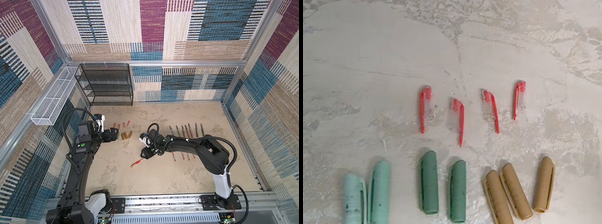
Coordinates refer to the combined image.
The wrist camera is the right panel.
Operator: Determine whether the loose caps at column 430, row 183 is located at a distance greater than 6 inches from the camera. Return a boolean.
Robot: true
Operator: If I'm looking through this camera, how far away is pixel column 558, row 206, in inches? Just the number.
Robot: 12.0
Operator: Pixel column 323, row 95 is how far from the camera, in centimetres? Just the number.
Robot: 35.9
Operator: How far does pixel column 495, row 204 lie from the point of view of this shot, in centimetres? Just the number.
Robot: 29.8
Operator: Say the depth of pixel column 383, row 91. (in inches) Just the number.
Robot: 14.3
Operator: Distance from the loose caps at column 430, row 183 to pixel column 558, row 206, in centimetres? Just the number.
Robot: 13.4
